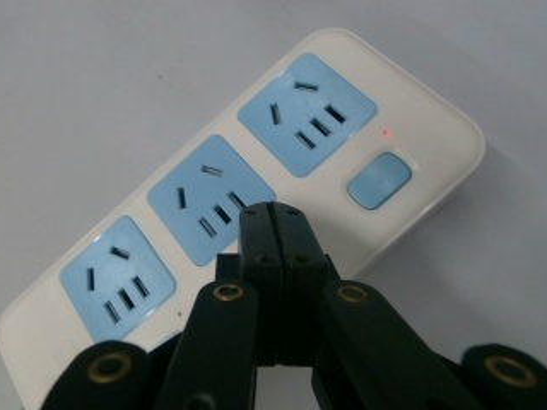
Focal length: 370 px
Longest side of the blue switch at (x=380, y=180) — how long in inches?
about 0.7 inches
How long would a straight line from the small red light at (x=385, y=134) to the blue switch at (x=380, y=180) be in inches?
about 0.6 inches
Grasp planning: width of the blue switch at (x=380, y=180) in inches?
about 0.4 inches
